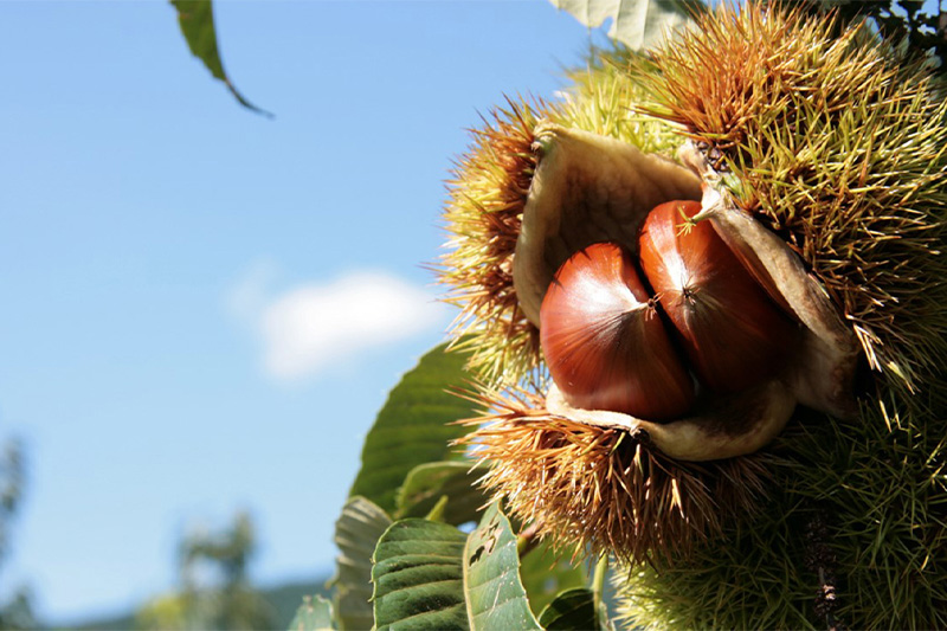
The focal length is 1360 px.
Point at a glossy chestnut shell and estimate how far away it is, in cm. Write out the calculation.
Location: (713, 301)
Opposite edges: (654, 211), (765, 379)
Apparent size = sqrt((765 - 654)^2 + (379 - 211)^2) = 201 px
Real size: about 2.9 cm
Depth = focal length * real size / apparent size = 1360 * 2.9 / 201 = 19.6 cm
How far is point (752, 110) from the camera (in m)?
0.191
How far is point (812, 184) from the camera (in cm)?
18.9
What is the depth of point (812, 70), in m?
0.190
